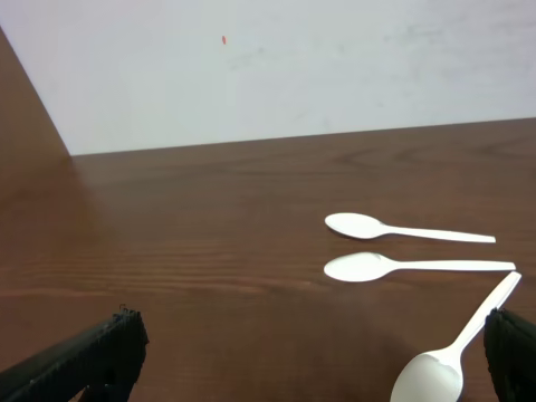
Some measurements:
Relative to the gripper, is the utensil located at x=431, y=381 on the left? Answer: no
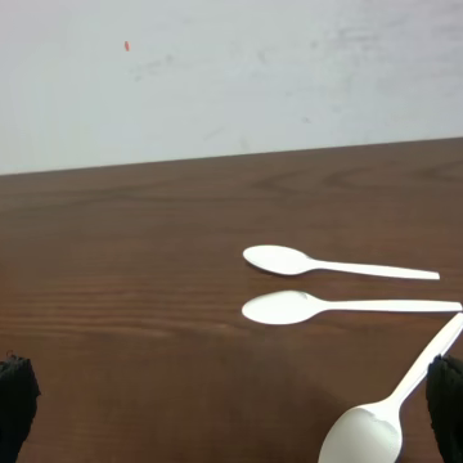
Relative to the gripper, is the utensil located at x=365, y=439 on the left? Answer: no
